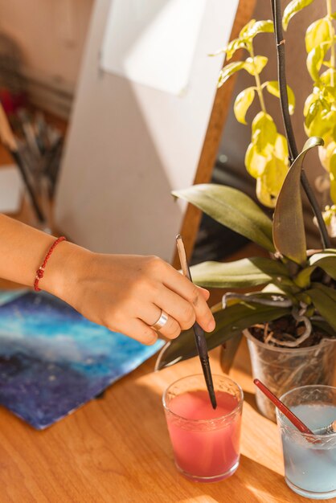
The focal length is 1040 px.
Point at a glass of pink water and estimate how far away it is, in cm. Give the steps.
Position in the image: (204, 427)
Edges: (198, 374), (211, 481)
Apparent span = √((211 − 198)² + (481 − 374)²) = 108 px
True span ≈ 9.9 cm
Depth = focal length × true span ÷ apparent span = 1040 × 9.9 ÷ 108 = 95.3 cm
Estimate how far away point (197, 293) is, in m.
0.899
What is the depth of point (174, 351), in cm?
101.0
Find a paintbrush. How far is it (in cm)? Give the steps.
Position in the image: (198, 329)
Edges: (178, 235), (215, 407)
Apparent span = √((215 − 178)² + (407 − 235)²) = 176 px
True span ≈ 15.8 cm
Depth = focal length × true span ÷ apparent span = 1040 × 15.8 ÷ 176 = 93.4 cm
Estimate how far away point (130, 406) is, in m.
1.092
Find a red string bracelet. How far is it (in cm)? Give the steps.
Position in the image: (44, 263)
Edges: (34, 289), (61, 235)
Apparent span = √((61 − 34)² + (289 − 235)²) = 60 px
True span ≈ 5.5 cm
Depth = focal length × true span ÷ apparent span = 1040 × 5.5 ÷ 60 = 95.3 cm
